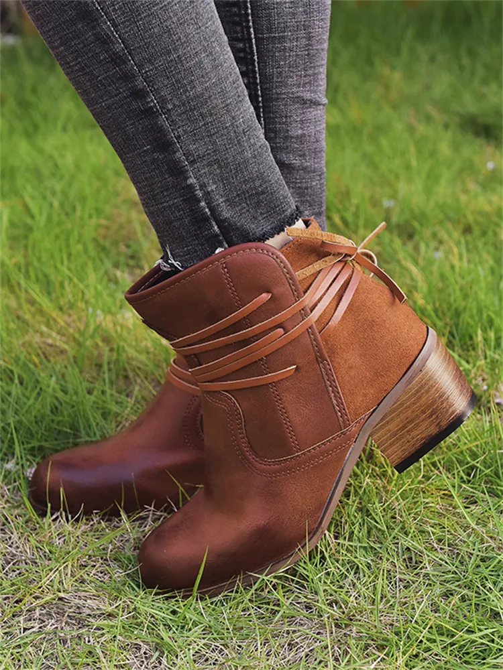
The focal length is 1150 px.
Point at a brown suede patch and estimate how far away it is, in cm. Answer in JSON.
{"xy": [373, 346], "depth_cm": 76.8}
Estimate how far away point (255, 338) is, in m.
0.729
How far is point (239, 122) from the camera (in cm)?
71.0
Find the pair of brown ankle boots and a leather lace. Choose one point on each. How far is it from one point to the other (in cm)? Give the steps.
Pair of brown ankle boots: pixel (262, 407), depth ≈ 74.3 cm
Leather lace: pixel (280, 336), depth ≈ 72.9 cm
Difference across the image ≈ 4.7 cm
Depth difference = 74.3 − 72.9 = 1.4 cm
Straight-line distance = √(difference across the image² + depth difference²) = √(4.7² + 1.4²) = 4.9 cm
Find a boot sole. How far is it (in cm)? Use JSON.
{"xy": [391, 437], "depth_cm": 78.6}
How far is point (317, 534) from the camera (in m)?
0.767
